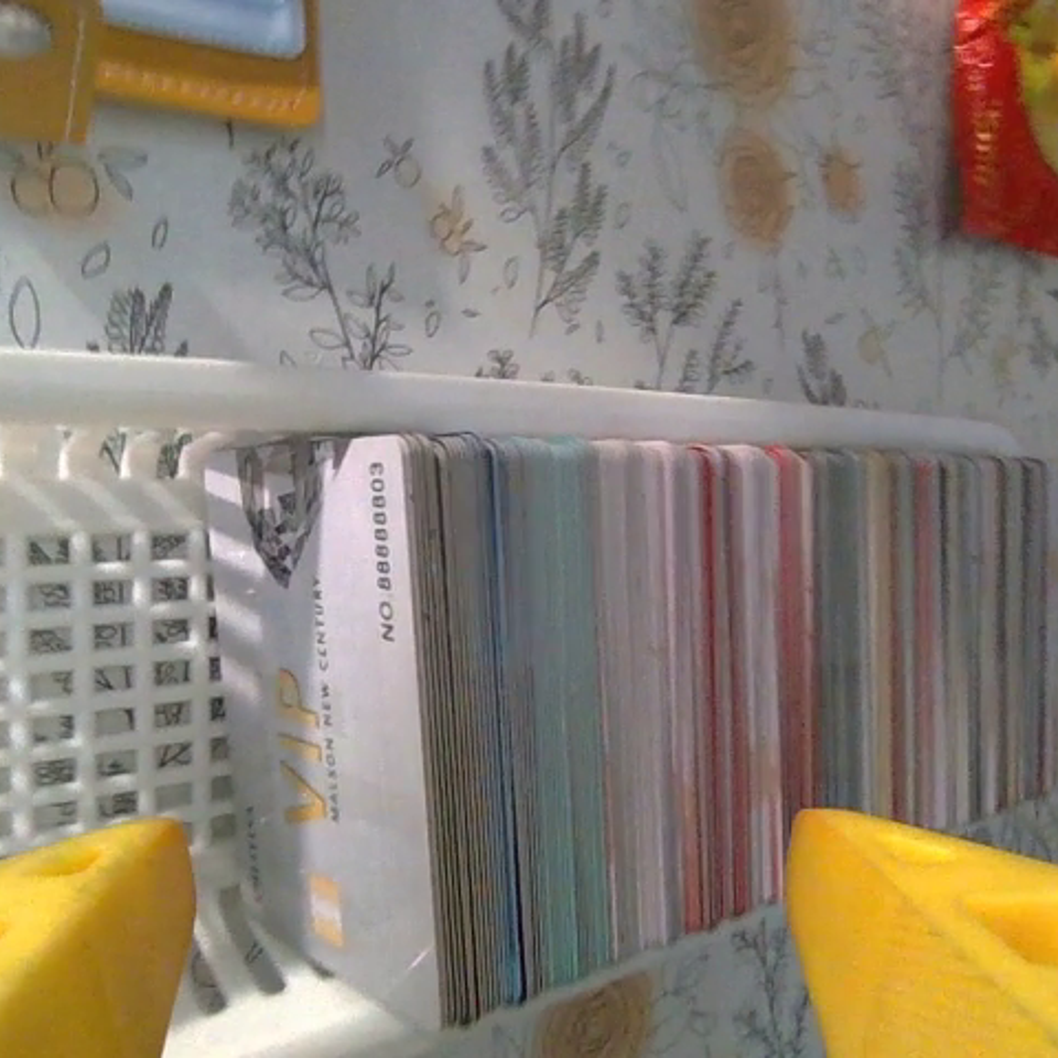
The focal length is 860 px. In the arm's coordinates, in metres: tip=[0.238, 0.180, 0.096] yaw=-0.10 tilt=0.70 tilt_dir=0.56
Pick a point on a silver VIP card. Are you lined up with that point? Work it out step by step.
Silver VIP card: at (322, 706)
Where the gripper would land, going straight down: (341, 768)
Error right in the picture ~ 0.000 m
Error up in the picture ~ 0.007 m
Picture right, in the arm's axes = (cos(yaw), sin(yaw)) = (cos(-0.10), sin(-0.10)) = (0.995, -0.100)
Picture up, in the arm's axes = (-sin(yaw), cos(yaw)) = (0.100, 0.995)
Move = error right * picture right + error up * picture up = 0.000 * (0.995, -0.100) + 0.007 * (0.100, 0.995) = (0.001, 0.007) m
New position = tip + move = (0.238, 0.180) + (0.001, 0.007) = (0.239, 0.187) m
Distance to move = sqrt(0.001**2 + 0.007**2) = 0.007 m
Lined up (within 0.02 m)? 0.007 < 0.02, so yes
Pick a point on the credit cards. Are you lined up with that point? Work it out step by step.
Credit cards: at (695, 686)
Where the gripper would land, going straight down: (341, 768)
Error right in the picture ~ 0.057 m
Error up in the picture ~ 0.007 m
Picture right, in the arm's axes = (cos(yaw), sin(yaw)) = (cos(-0.10), sin(-0.10)) = (0.995, -0.100)
Picture up, in the arm's axes = (-sin(yaw), cos(yaw)) = (0.100, 0.995)
Move = error right * picture right + error up * picture up = 0.057 * (0.995, -0.100) + 0.007 * (0.100, 0.995) = (0.057, 0.001) m
New position = tip + move = (0.238, 0.180) + (0.057, 0.001) = (0.295, 0.181) m
Distance to move = sqrt(0.057**2 + 0.001**2) = 0.057 m
Lined up (within 0.02 m)? 0.057 >= 0.02, so no
